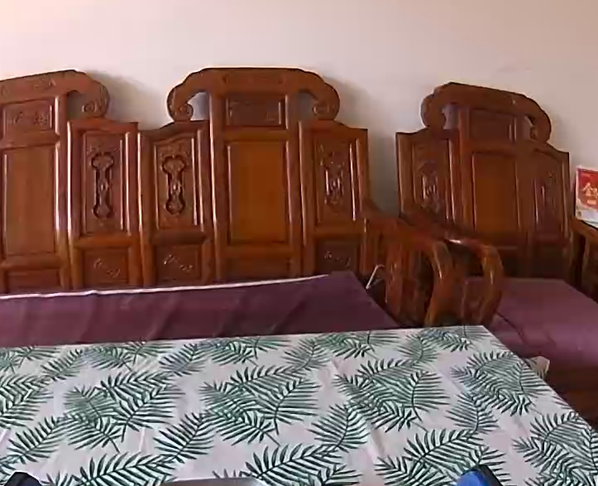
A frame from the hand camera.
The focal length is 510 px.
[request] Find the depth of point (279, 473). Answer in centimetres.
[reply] 55.6 centimetres.
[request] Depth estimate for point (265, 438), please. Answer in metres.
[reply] 0.621 metres.
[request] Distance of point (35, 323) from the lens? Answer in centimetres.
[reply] 116.9 centimetres.
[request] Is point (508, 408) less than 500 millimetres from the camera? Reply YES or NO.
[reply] NO.
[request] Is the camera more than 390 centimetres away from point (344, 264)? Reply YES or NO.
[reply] NO.
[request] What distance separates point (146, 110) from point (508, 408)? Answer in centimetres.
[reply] 130.6 centimetres.
